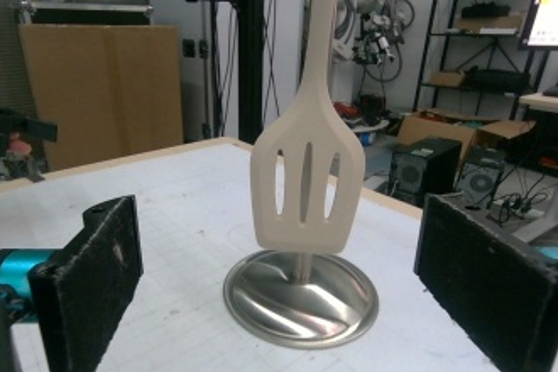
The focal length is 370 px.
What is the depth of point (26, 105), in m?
2.193
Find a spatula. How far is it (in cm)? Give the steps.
Location: (308, 139)
Opposite edges: (257, 141), (359, 141)
Apparent size = 359 - 257 = 102 px
Actual size ≈ 6.8 cm
Distance = focal length × actual size / apparent size = 370 × 6.8 / 102 = 24.7 cm
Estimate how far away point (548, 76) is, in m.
2.487
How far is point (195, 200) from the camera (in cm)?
54.9
